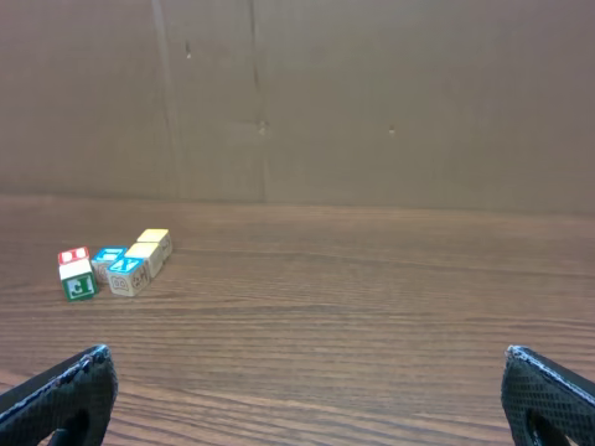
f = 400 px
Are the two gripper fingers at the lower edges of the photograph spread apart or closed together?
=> Spread apart
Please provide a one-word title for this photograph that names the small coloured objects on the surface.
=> Blocks
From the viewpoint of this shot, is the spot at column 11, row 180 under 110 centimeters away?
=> yes
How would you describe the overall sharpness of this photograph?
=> Slightly soft
